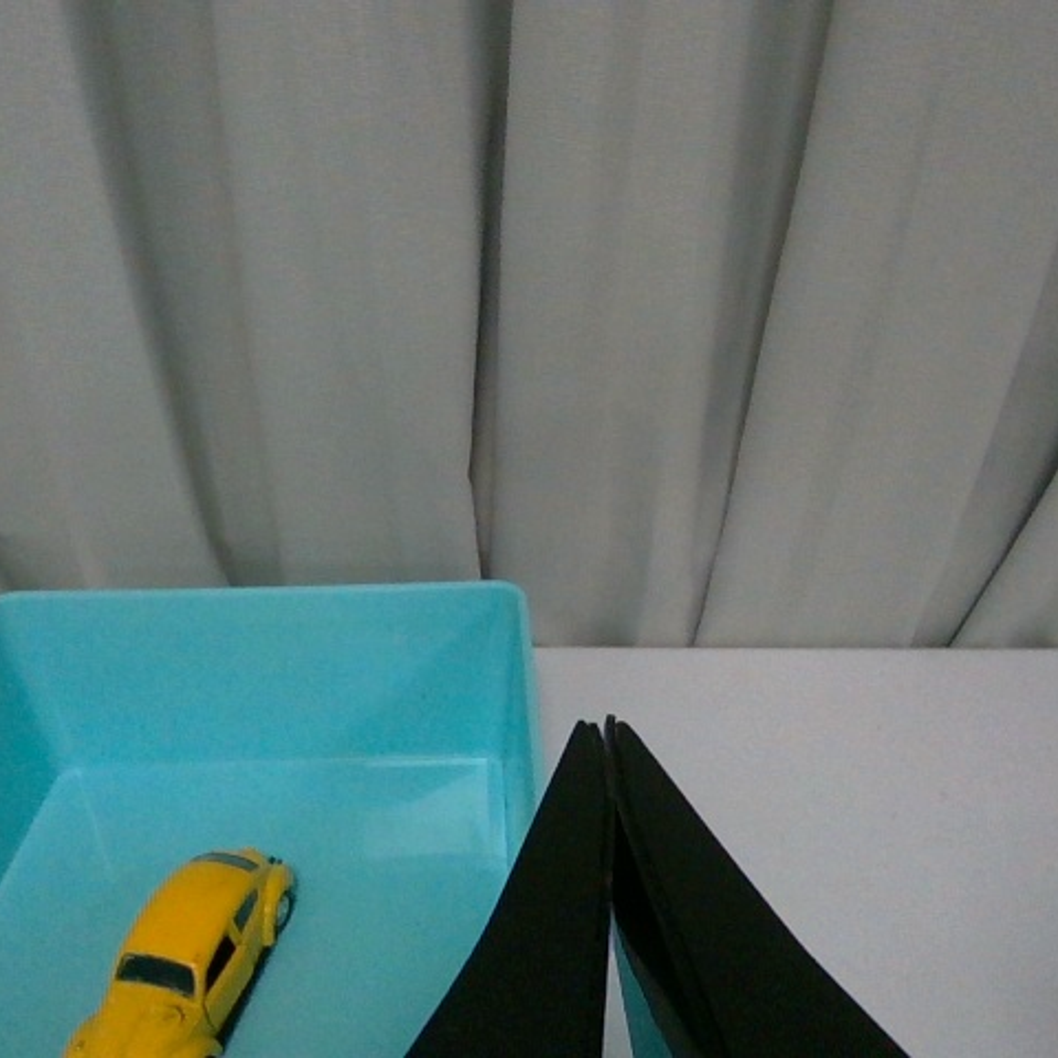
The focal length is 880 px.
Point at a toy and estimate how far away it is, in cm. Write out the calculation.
Position in the image: (206, 926)
Endpoints: (128, 934), (240, 995)
Apparent size = sqrt((240 - 128)^2 + (995 - 934)^2) = 128 px
Physical size ≈ 4.6 cm
Depth = focal length * physical size / apparent size = 880 * 4.6 / 128 = 31.6 cm
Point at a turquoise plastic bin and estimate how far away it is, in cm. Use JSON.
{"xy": [98, 737], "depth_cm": 42.2}
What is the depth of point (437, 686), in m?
0.416
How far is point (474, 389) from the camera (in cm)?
42.5
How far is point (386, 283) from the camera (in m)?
0.380
